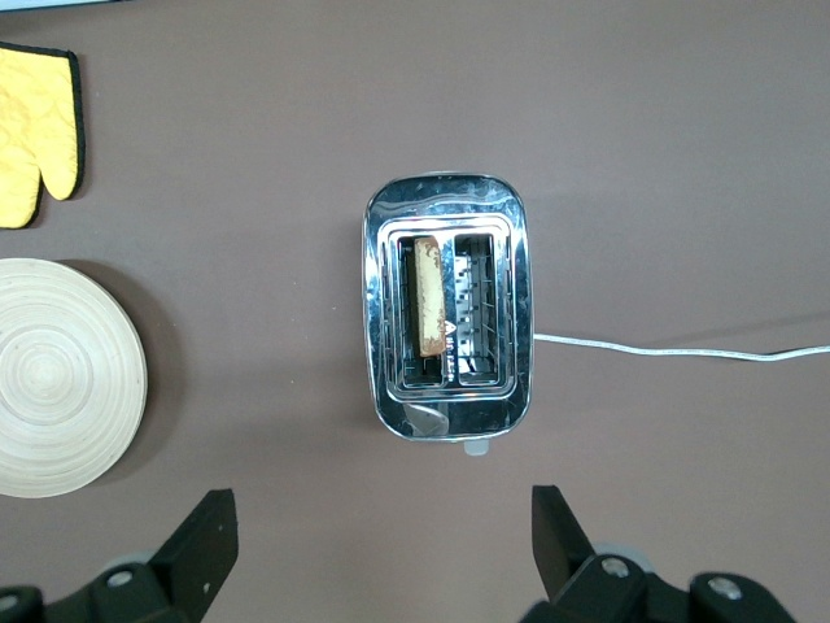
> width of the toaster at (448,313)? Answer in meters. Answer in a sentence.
The toaster at (448,313) measures 0.154 m across.
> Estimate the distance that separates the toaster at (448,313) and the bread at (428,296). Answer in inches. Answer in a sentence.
The estimated distance from the bread at (428,296) to the toaster at (448,313) is 1.2 in.
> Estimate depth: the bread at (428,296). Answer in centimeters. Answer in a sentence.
From where the picture was taken, the bread at (428,296) is about 44.6 cm away.
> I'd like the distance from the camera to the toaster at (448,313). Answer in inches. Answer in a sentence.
The toaster at (448,313) sits 18.3 in from the camera.
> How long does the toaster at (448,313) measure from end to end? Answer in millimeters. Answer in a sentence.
A ruler laid along the toaster at (448,313) would read about 245 mm.
